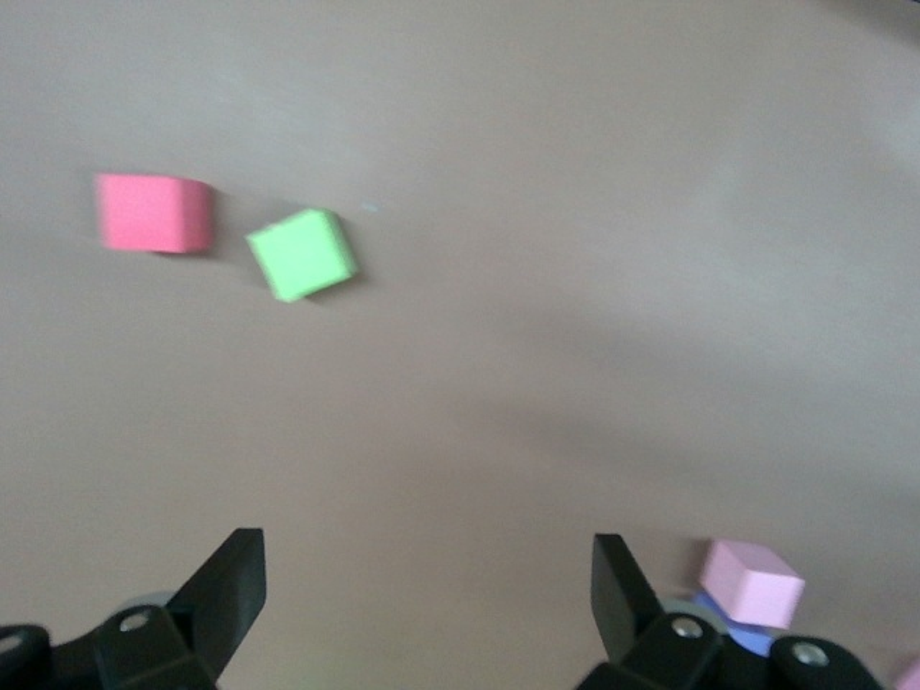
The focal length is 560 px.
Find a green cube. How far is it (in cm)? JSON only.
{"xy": [302, 252], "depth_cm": 47.5}
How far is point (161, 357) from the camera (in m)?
0.54
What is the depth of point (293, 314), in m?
0.54
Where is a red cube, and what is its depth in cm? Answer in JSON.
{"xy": [148, 212], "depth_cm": 45.7}
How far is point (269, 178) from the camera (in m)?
0.51
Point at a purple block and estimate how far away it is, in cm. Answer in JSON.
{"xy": [749, 581], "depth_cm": 56.1}
